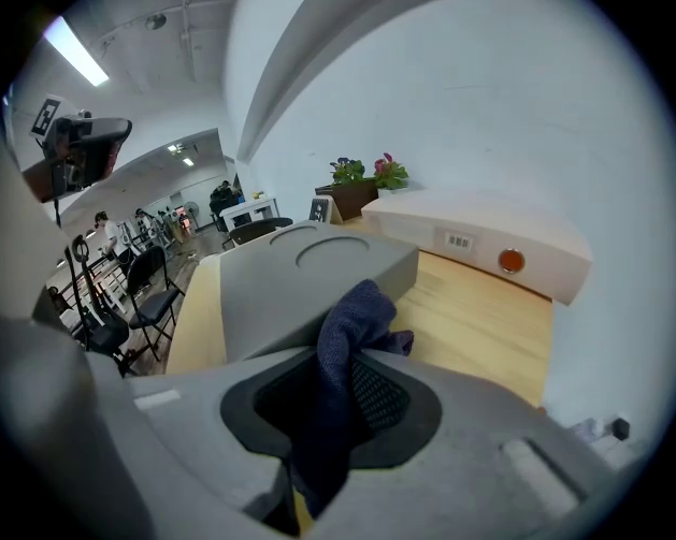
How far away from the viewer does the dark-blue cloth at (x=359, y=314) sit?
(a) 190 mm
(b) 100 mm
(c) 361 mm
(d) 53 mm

b

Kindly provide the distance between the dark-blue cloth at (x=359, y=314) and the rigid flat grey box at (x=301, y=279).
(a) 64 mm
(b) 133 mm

a

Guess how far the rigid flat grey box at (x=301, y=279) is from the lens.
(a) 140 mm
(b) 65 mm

a

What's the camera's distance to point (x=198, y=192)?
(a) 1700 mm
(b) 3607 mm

b

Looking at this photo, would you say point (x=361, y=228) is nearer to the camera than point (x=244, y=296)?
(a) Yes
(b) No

b

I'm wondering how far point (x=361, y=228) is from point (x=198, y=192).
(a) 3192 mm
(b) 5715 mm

b

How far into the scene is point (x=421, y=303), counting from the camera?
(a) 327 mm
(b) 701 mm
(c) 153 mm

c

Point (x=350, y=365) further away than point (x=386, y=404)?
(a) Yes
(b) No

a

